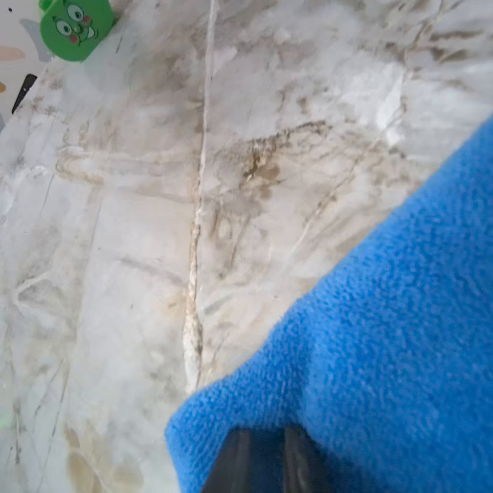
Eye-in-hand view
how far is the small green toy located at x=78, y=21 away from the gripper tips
I'd put it at 0.324 metres.
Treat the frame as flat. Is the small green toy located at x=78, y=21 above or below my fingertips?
In the frame, the small green toy located at x=78, y=21 is above the fingertips.
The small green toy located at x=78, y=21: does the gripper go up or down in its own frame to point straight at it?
It's up in the gripper's frame.
